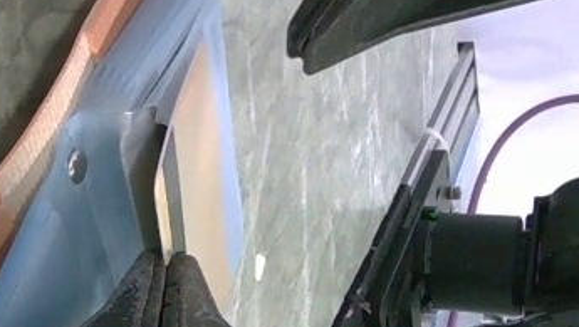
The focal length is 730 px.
Report the depth value at the point at (569, 124). Measure in inches. Format: JSON
Answer: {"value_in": 28.2}
Distance of the point at (128, 136) from the lens? Measure in inches. Format: JSON
Answer: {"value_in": 5.3}
From this vantage point, how far off is the point at (73, 14)? Measure in inches. Format: JSON
Answer: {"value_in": 6.8}
How far off is the point at (361, 220) from whoever took this picture? Measure in inches. Format: JSON
Answer: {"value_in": 15.6}
Estimate the true distance between the point at (569, 124) and the point at (361, 220). Measure in inches. Format: JSON
Answer: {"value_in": 15.6}
What distance is the point at (318, 41) from the camera at? Measure in inches. Format: JSON
Answer: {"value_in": 7.2}
what is the distance from camera to the point at (349, 77) minus the distance to the point at (301, 99)
Measure in inches. Format: JSON
Answer: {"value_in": 2.4}
What's the length of the vector from the point at (301, 99) to the point at (318, 41)? Measure in inches. Format: JSON
Answer: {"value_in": 5.1}
